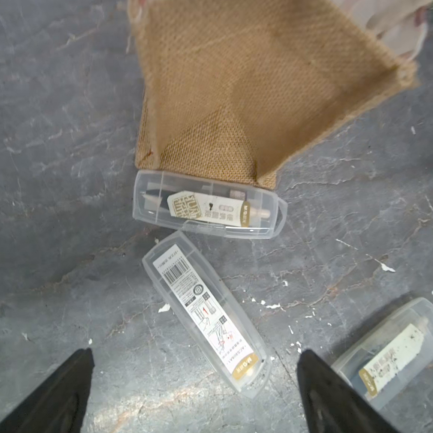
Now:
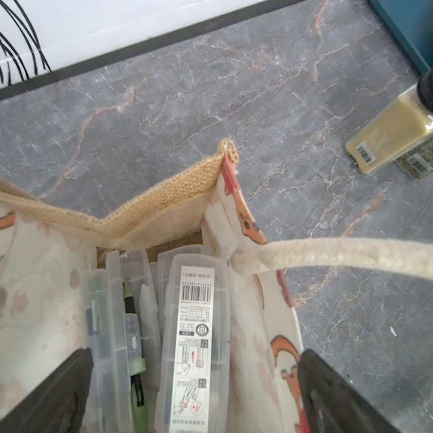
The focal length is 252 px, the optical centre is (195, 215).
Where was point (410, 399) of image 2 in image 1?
[413, 180]
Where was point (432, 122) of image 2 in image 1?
out of view
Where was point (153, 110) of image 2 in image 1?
out of view
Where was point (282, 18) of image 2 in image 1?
out of view
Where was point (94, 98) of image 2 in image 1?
out of view
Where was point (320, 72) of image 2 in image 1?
out of view
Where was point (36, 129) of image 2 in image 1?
out of view
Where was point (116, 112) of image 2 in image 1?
out of view
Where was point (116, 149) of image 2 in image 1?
out of view
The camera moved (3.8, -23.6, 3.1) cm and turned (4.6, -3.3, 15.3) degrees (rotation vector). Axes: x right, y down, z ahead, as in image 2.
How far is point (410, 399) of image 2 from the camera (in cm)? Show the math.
Match in image 1: (413, 180)
Lens distortion: small, but non-square pixels can throw off triangulation
Depth ≈ 23.0 cm
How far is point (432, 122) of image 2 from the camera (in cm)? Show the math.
Match in image 1: out of view, so can't triangulate
Depth ≈ 20.1 cm
